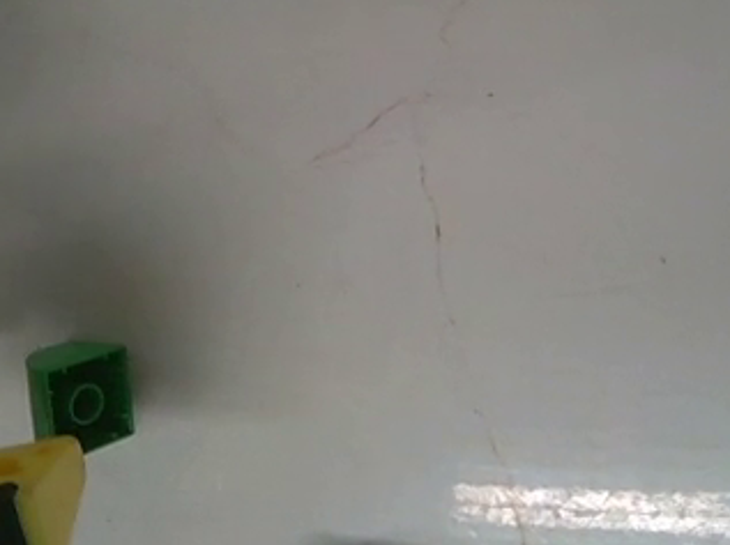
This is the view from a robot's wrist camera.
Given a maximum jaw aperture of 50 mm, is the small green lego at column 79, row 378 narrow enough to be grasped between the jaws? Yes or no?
yes
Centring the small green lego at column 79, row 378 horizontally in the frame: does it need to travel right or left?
right
